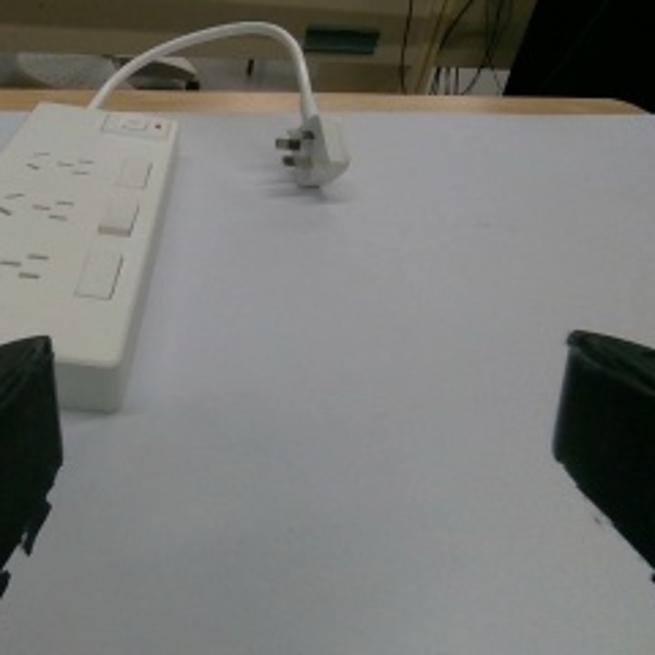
Operator: In a depth map coloured red for near and blue for far, would the power strip located at (31, 268) be redder than the plug located at (317, 143)?
Robot: Yes
Operator: To line the power strip located at (31, 268) up horizontally with the plug located at (317, 143) in the image, which way should it not slide, left or right?
Robot: Left
Operator: Picture this frame reflected across its horizontal center line. On which side of the plug located at (317, 143), right or left, does the power strip located at (31, 268) land?
Robot: Left
Operator: Would the power strip located at (31, 268) need a longer hook than the plug located at (317, 143) to pull it in to the camera?
Robot: No
